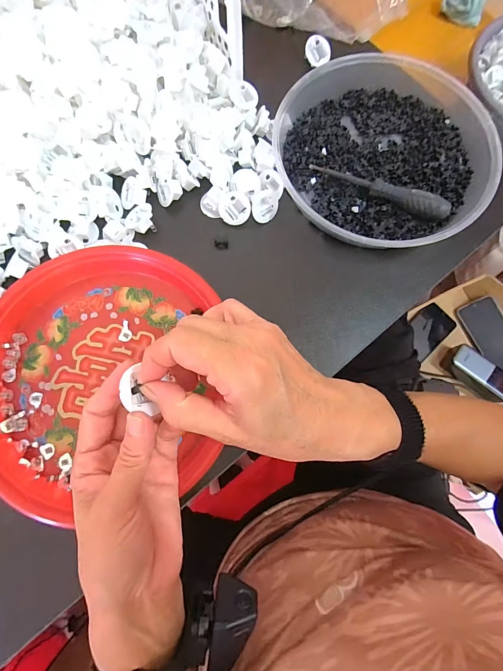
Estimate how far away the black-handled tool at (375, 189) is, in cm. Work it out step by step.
Opposite edges: (309, 168), (451, 209)
True size across the line of sight: about 15.6 cm
Apparent size = sqrt((451 - 309)^2 + (209 - 168)^2) = 148 px
Focal length: about 340 px
Depth = focal length * true size / apparent size = 340 * 15.6 / 148 = 35.8 cm
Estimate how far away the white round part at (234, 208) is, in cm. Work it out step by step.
Opposite edges: (234, 191), (234, 226)
True size across the line of sight: about 3.8 cm
Apparent size = 226 - 191 = 35 px
Depth = focal length * true size / apparent size = 340 * 3.8 / 35 = 36.9 cm
